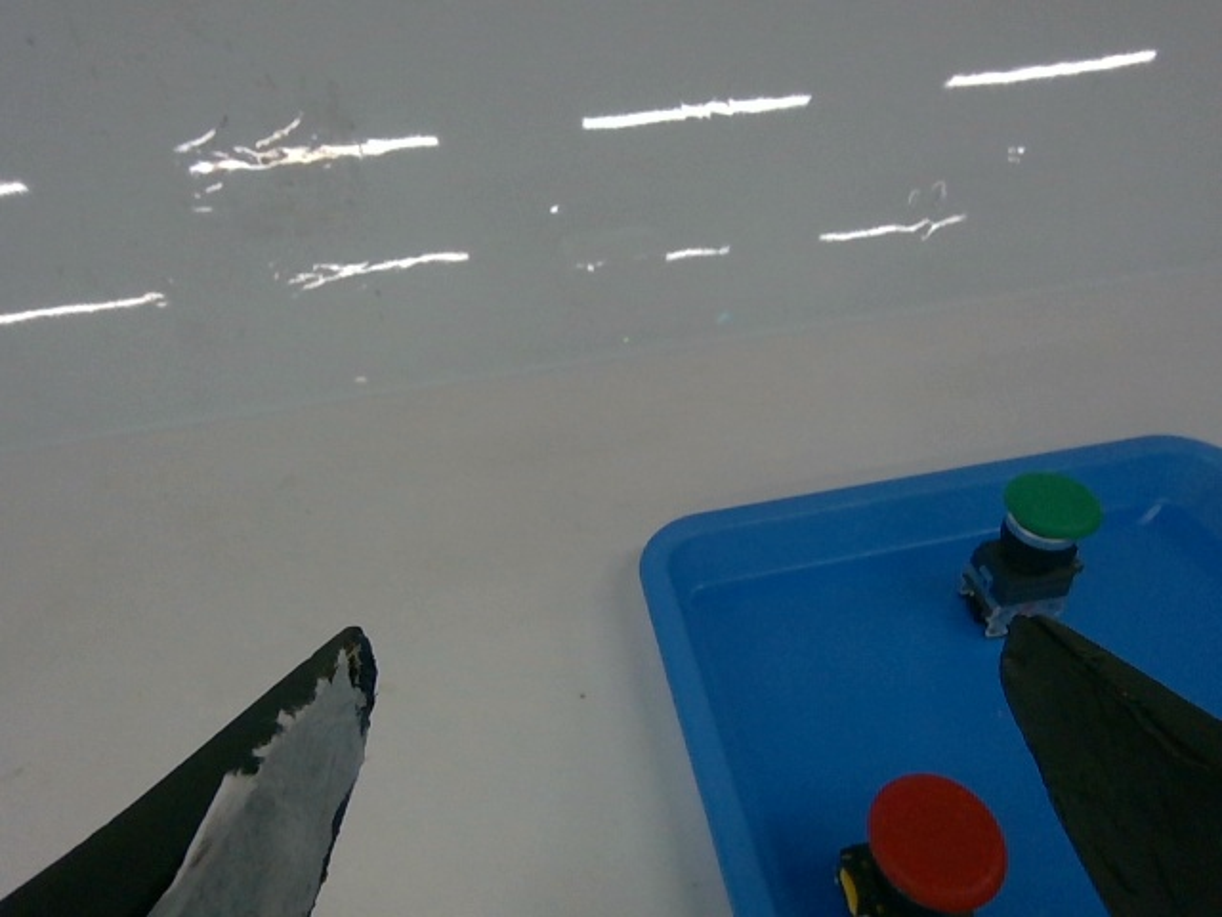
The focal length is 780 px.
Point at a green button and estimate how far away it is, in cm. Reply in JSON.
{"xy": [1054, 507], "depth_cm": 32.5}
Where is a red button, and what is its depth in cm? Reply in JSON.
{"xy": [936, 839], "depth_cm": 22.2}
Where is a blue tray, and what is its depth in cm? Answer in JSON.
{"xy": [829, 660], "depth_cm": 36.1}
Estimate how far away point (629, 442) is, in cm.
50.4
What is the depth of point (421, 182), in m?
0.524
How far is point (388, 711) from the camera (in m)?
0.356
